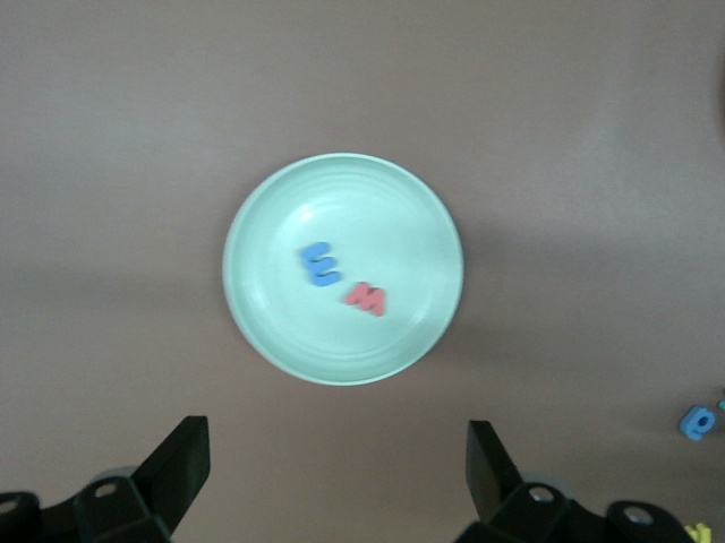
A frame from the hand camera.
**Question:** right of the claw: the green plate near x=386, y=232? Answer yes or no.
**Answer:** yes

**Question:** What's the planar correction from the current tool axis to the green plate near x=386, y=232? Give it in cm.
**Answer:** 3 cm to the right and 8 cm up

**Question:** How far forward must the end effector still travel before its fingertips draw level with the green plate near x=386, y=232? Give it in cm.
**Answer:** 23 cm

